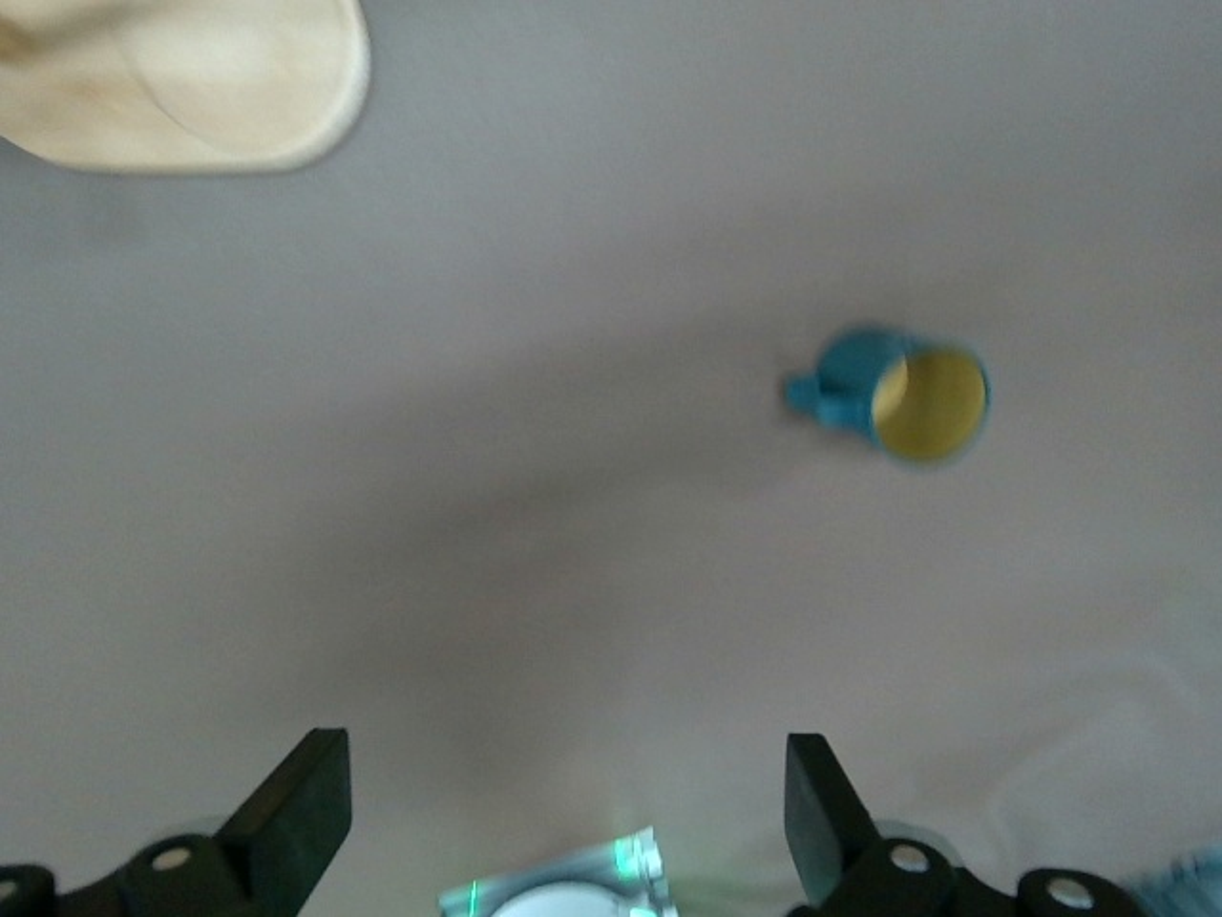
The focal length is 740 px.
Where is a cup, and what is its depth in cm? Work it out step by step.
Location: (860, 390)
Endpoints: (823, 354), (982, 425)
Span in pixels = sqrt((982 - 823)^2 + (425 - 354)^2) = 174 px
Physical span ≈ 11.4 cm
Distance from the camera = focal length * physical span / span in pixels = 740 * 11.4 / 174 = 48.5 cm
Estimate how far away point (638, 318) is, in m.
0.50
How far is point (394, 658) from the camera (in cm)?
55.0
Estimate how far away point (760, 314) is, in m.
0.51
